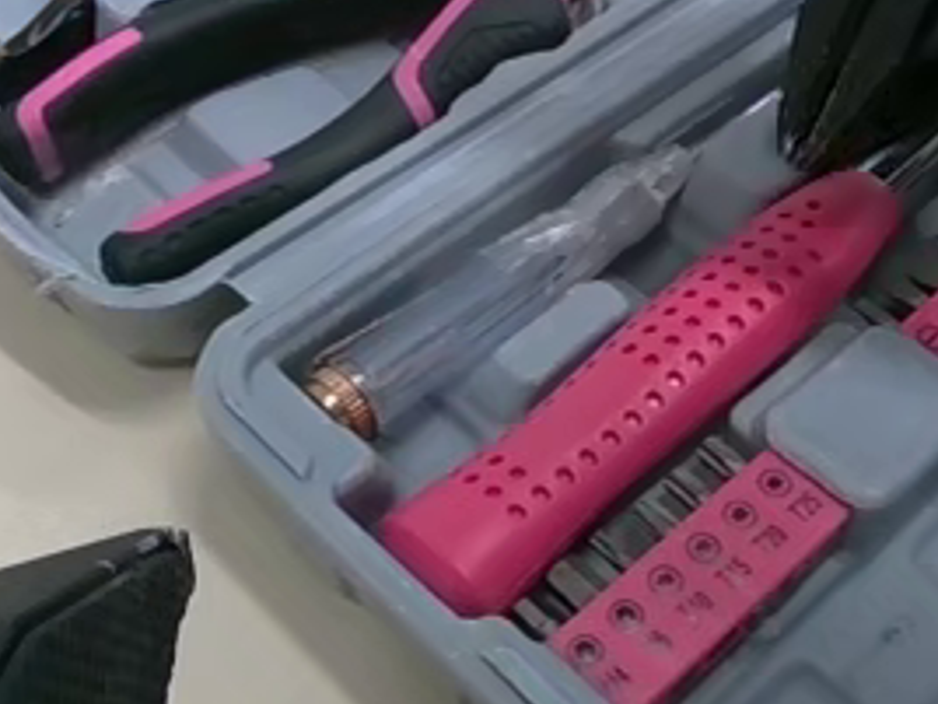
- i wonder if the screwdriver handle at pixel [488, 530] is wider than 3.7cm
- No
